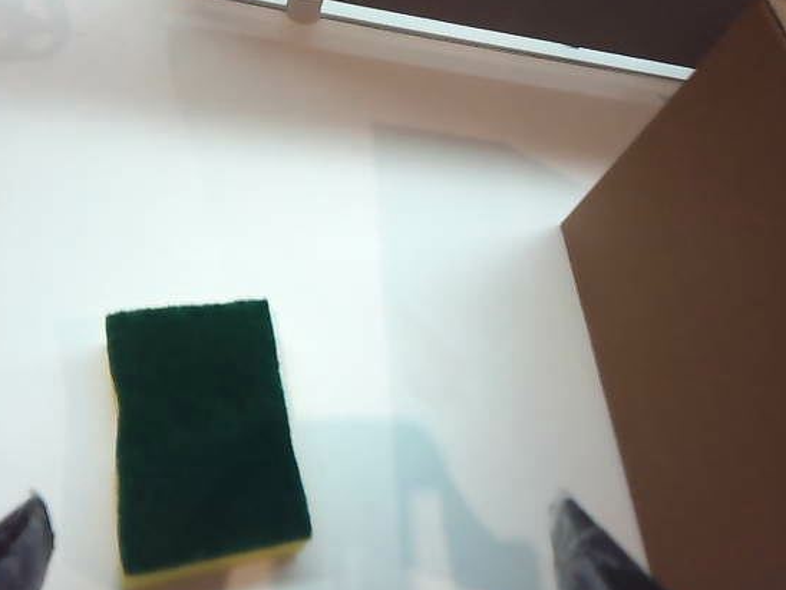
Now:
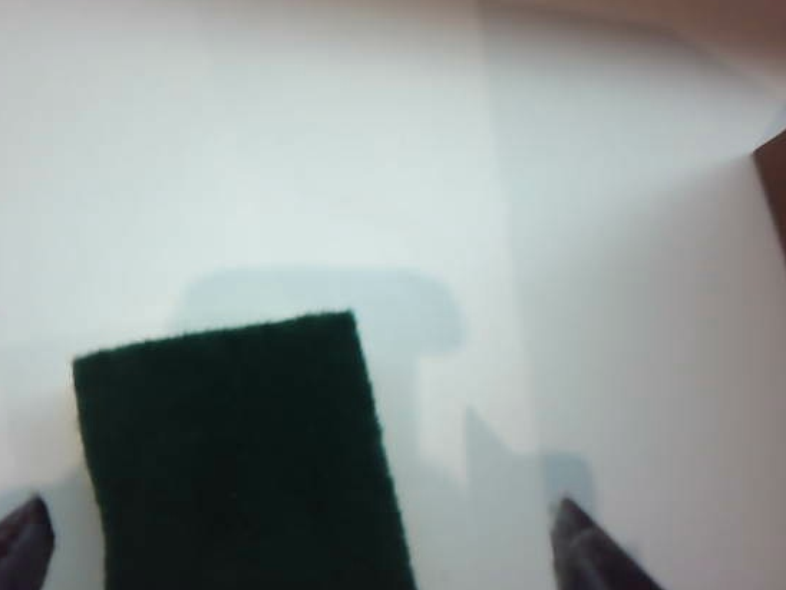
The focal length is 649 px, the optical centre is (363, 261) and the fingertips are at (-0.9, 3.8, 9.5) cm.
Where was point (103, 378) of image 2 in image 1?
[122, 326]
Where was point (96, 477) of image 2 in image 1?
[116, 379]
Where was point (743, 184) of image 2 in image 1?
[553, 247]
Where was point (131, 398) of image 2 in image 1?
[137, 337]
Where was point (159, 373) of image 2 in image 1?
[153, 325]
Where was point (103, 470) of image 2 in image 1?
[120, 376]
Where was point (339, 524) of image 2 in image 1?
[250, 413]
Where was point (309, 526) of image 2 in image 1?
[233, 412]
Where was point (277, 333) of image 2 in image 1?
[222, 309]
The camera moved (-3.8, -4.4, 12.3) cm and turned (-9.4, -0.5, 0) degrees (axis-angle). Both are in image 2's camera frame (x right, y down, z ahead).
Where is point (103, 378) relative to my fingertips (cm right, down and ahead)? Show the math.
In image 1: (122, 326)
Lens distortion: small
Corrected for the turn = (122, 326) rotated by (9.4, 0.5, 0) degrees = (129, 219)
Disparity in y = 219 - 378 = -159 px
Pixels from centre = 219 - 261 = -42 px
Depth = (focal length · move down - pixels from centre · move ahead) / disparity = (649 · (-4.4) - (-42) · 12.3) / (-159) = (-2855.6 - (-516.6)) / (-159) = -2339 / (-159) = 14.7 cm
Right of the camera = (x - centre x) · depth / focal length = (103 - 363) · 14.7 / 649 = -5.9 cm
Down from the camera = (y - centre y) · depth / focal length = (378 - 261) · 14.7 / 649 = 2.7 cm
From the fingertips = (right, down, depth) - fingertips = (-5.9, 2.7, 14.7) - (-0.9, 3.8, 9.5) = (-5.0, -1.1, 5.2) cm
Would closing now pinch that exact spot? no
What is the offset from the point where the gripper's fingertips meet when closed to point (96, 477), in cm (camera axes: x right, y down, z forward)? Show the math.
In image 1: (116, 379)
Lens distortion: small
Corrected for the turn = (116, 379) rotated by (9.4, 0.5, 0) degrees = (126, 271)
Disparity in y = 271 - 477 = -206 px
Pixels from centre = 271 - 261 = 10 px
Depth = (focal length · move down - pixels from centre · move ahead) / disparity = (649 · (-4.4) - 10 · 12.3) / (-206) = (-2855.6 - 123) / (-206) = -2978.6 / (-206) = 14.5 cm
Right of the camera = (x - centre x) · depth / focal length = (96 - 363) · 14.5 / 649 = -6.0 cm
Down from the camera = (y - centre y) · depth / focal length = (477 - 261) · 14.5 / 649 = 4.8 cm
From the fingertips = (right, down, depth) - fingertips = (-6.0, 4.8, 14.5) - (-0.9, 3.8, 9.5) = (-5.1, 1.0, 5.0) cm
Would closing now pinch that exact spot? no
